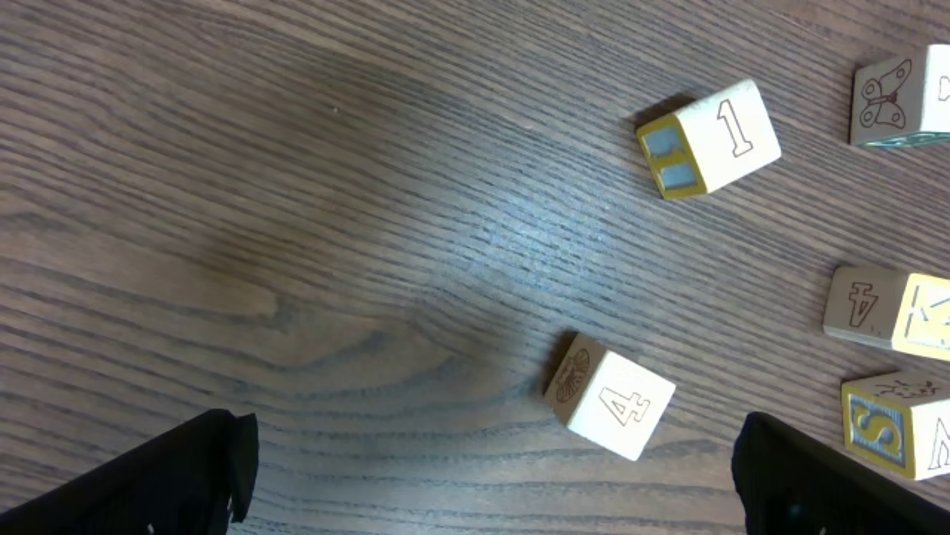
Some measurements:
How far should the hand move laterally to line up with the pale block located at (609, 396)? Reply in plain English. Just about 0.045 meters to the right.
The pale block located at (609, 396): how far in front of the fingers, along the direction the hand points? Reply in plain English. Approximately 0.056 meters.
